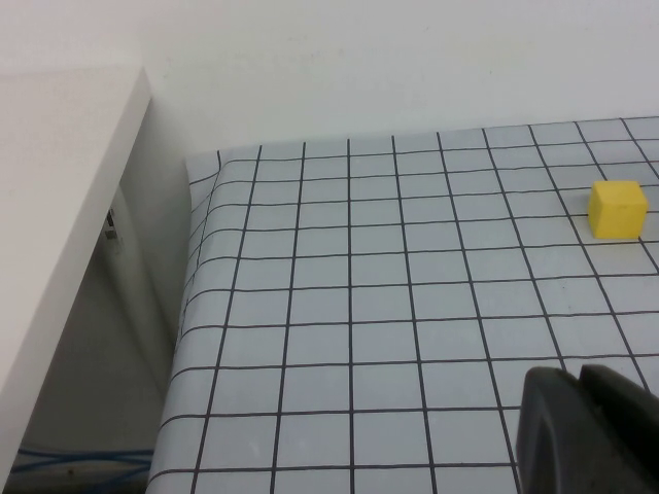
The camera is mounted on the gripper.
Can you tell how far pixel [23, 22] is from the camera? (in centimetres) Answer in a sentence.

The estimated depth of pixel [23, 22] from the camera is 66.5 cm.

Camera-wise, pixel [102, 477] or pixel [582, 149], which is closer? Answer in a sentence.

Pixel [102, 477] and pixel [582, 149] differ in depth, and the closer of them is pixel [582, 149].

Is pixel [317, 119] more than 130 cm from where the picture was taken?

no

Is it the case that pixel [581, 343] is closer to the camera than pixel [148, 165]?

yes

What's the distance to pixel [642, 137] from the camera position? (in centimetres) Answer in a sentence.

The estimated depth of pixel [642, 137] from the camera is 70.1 cm.

